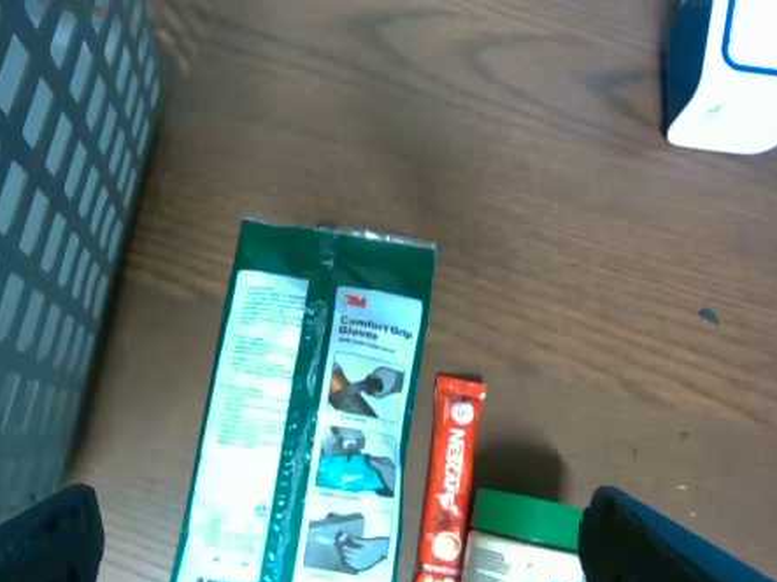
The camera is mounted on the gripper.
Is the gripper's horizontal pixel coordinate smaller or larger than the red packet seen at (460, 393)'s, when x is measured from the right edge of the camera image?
larger

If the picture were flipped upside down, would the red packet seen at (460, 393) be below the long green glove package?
yes

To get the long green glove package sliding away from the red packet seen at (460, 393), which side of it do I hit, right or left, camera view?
right

